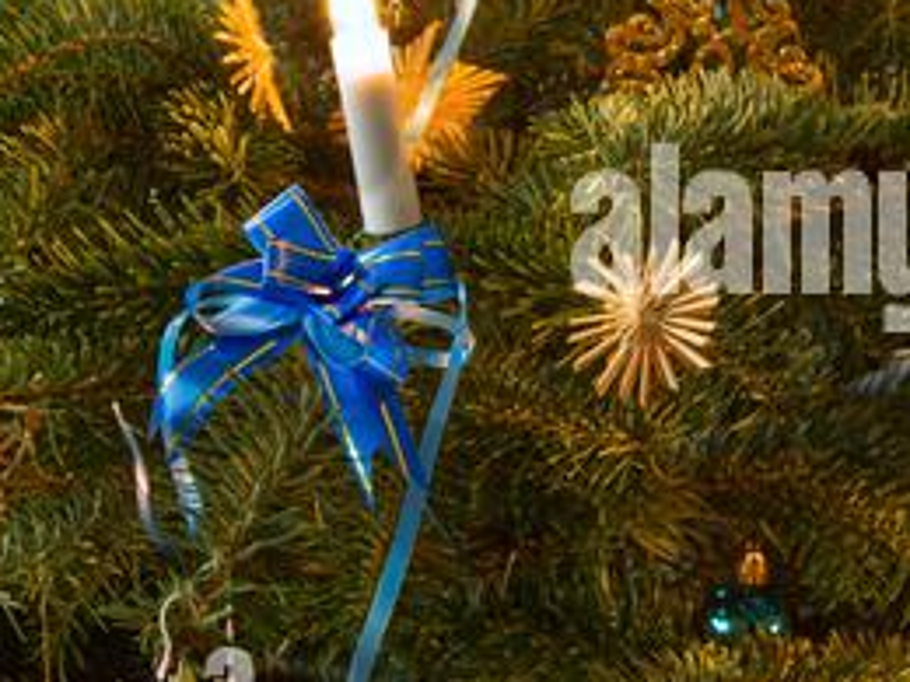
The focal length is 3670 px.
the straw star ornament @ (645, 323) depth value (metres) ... 1.240
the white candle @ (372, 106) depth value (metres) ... 1.285
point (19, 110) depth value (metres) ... 1.414
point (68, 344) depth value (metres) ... 1.316
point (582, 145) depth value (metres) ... 1.284
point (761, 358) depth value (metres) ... 1.329
